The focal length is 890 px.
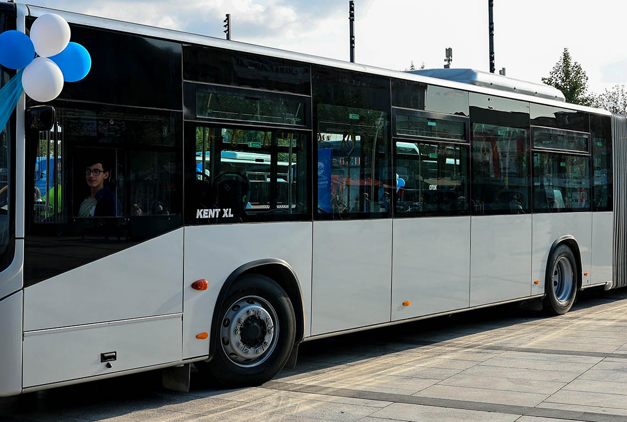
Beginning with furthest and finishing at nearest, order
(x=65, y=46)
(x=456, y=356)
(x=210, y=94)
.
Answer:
1. (x=456, y=356)
2. (x=210, y=94)
3. (x=65, y=46)

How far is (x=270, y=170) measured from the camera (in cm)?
834

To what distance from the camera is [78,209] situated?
672 cm

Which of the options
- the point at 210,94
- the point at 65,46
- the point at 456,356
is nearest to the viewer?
the point at 65,46

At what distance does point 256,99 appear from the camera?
26.8 ft

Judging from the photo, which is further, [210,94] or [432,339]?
[432,339]

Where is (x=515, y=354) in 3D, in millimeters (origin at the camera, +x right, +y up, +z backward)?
(2252, -1596, -10082)

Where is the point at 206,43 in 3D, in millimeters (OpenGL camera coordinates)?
(-932, 1456, -7703)

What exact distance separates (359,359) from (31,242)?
14.9 feet

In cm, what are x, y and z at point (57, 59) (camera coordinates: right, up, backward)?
(-187, 111, -650)

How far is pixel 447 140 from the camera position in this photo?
1077 centimetres

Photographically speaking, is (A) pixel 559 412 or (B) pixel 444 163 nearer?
(A) pixel 559 412

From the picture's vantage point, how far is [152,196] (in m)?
7.24

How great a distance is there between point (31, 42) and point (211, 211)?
2167 mm

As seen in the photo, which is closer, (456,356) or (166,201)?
(166,201)

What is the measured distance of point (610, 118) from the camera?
1505 centimetres

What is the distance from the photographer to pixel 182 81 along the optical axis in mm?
7461

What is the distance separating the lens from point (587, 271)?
557 inches

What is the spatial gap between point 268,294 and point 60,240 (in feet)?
7.57

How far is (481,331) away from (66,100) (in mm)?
7197

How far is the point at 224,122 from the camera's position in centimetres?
784

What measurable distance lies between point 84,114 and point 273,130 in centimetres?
208

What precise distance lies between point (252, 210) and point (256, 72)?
1269mm
